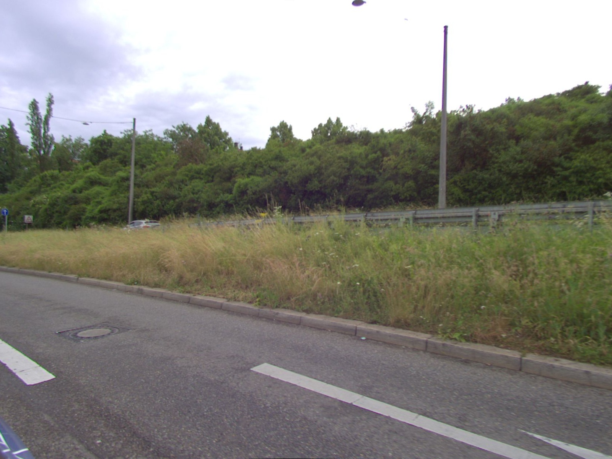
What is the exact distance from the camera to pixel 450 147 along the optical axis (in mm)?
23570

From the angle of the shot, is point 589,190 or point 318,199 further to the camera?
point 318,199

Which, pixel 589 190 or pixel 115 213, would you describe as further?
pixel 115 213

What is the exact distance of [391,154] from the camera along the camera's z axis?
26505 mm

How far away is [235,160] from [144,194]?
9.66m

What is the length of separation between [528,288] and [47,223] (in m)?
56.0

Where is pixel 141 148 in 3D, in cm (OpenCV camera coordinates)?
(-2376, -1130, 5411)

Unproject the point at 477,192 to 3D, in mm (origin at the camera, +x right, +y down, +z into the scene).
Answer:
(9719, -2011, 22028)

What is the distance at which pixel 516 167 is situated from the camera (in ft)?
66.0

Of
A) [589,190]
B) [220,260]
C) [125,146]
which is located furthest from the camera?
[125,146]

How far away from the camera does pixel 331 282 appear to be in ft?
21.6

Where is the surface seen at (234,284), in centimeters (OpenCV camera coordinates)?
(-154, 113, 811)

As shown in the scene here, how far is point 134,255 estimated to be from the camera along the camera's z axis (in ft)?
34.9

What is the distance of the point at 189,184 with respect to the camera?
37.4 m

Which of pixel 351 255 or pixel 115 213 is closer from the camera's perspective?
pixel 351 255

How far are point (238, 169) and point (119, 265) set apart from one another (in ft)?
87.9

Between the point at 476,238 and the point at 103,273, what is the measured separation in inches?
375

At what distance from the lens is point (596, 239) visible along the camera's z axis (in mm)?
5343

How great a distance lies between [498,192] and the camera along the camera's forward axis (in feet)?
70.6

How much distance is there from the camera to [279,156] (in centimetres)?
3638

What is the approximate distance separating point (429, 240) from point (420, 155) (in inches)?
716

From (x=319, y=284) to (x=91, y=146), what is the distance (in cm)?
7688

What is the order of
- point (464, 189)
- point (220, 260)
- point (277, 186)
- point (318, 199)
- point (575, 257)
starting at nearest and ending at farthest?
point (575, 257) < point (220, 260) < point (464, 189) < point (318, 199) < point (277, 186)
